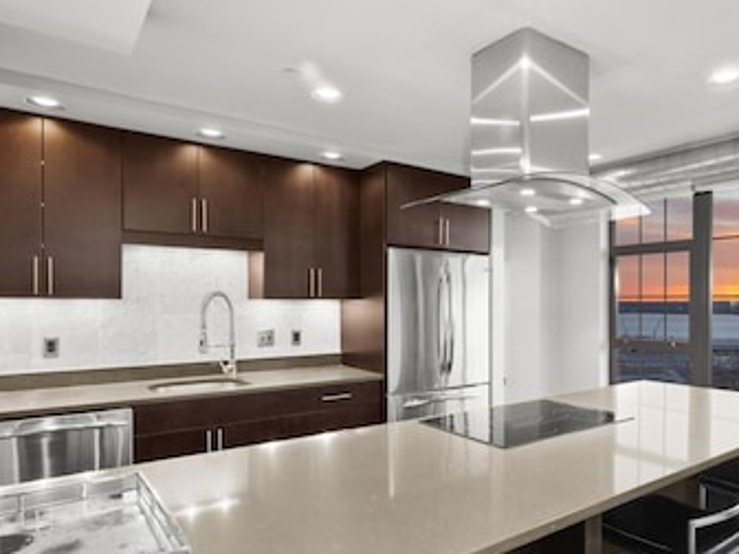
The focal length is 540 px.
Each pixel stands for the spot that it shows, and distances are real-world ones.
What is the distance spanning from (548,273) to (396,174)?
217 centimetres

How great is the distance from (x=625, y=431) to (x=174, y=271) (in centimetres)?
311

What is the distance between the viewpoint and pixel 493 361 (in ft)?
14.6

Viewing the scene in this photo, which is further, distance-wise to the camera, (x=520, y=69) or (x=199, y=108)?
(x=199, y=108)

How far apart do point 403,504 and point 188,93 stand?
2.53 meters

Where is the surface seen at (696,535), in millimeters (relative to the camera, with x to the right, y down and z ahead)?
(1010, 801, 1461)

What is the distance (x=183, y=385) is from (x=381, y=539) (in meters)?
2.83

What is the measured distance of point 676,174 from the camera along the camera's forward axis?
11.4 feet

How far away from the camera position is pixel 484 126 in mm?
2315

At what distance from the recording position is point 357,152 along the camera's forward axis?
3.94m

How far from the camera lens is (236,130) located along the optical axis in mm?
3607

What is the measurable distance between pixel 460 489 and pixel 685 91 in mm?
2363

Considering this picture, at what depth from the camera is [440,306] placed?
4.16 m

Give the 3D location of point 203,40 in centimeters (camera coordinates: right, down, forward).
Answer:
(-63, -96, 251)

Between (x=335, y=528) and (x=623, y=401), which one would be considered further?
(x=623, y=401)

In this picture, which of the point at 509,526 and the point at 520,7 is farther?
the point at 520,7

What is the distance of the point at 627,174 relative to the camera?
3759 mm

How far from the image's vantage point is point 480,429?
2038 millimetres

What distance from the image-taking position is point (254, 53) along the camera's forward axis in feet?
8.47

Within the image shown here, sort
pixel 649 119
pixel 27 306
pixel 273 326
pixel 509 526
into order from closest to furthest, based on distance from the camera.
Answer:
pixel 509 526
pixel 649 119
pixel 27 306
pixel 273 326

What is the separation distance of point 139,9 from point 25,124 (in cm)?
180

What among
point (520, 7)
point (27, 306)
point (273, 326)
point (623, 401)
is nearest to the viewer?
point (520, 7)

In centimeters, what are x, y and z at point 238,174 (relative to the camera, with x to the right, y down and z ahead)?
(-80, -67, 398)
